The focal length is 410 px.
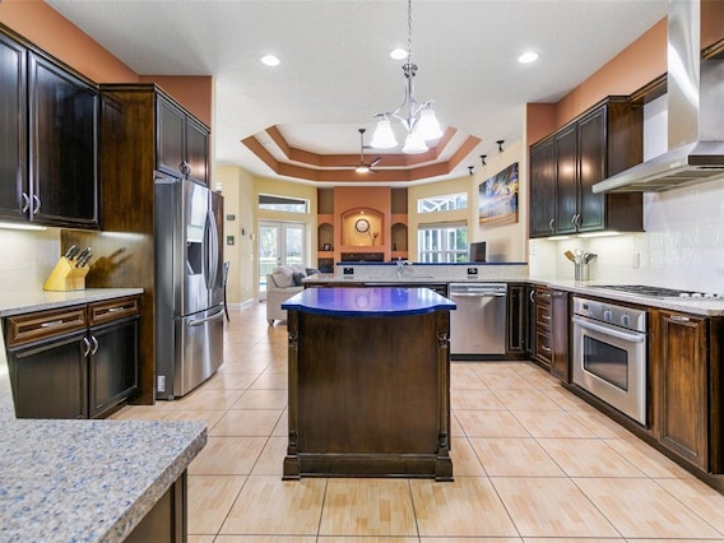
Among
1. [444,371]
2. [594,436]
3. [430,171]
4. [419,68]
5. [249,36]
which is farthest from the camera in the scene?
[430,171]

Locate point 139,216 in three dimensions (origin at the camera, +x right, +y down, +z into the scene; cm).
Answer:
(-171, -42, 311)

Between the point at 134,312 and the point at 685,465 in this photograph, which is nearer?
the point at 685,465

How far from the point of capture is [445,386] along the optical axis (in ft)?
7.22

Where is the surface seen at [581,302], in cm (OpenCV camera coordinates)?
(173, 25, 327)

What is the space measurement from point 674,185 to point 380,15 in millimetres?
2567

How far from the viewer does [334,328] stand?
7.35 feet

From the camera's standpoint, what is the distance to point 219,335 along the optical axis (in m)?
4.00

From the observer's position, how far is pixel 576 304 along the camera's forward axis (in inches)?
132

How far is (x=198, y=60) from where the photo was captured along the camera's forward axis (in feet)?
12.6

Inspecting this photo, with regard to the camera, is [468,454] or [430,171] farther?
[430,171]

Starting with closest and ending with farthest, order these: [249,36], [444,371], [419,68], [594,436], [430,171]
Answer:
1. [444,371]
2. [594,436]
3. [249,36]
4. [419,68]
5. [430,171]

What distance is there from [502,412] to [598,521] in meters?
1.27

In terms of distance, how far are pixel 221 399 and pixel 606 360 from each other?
9.68 feet

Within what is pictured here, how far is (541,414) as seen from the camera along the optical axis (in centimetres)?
307

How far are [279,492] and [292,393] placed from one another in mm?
479

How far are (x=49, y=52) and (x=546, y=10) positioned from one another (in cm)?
360

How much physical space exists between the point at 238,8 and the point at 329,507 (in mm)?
3362

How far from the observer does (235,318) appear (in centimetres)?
743

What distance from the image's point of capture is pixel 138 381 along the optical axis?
3164 millimetres

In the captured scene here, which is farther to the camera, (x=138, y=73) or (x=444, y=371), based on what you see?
(x=138, y=73)

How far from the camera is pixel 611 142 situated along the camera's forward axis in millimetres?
3535

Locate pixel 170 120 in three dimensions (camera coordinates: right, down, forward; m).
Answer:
(-1.57, -1.23, 3.32)
